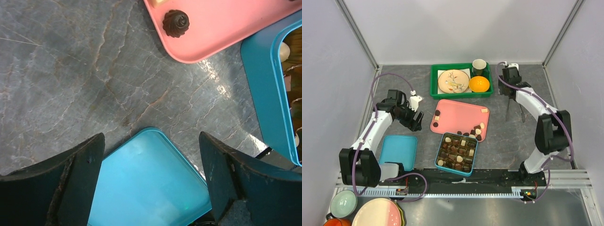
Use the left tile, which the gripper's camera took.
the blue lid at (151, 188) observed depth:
28 centimeters
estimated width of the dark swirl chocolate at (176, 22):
3 centimeters
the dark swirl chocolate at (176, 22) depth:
19 centimeters
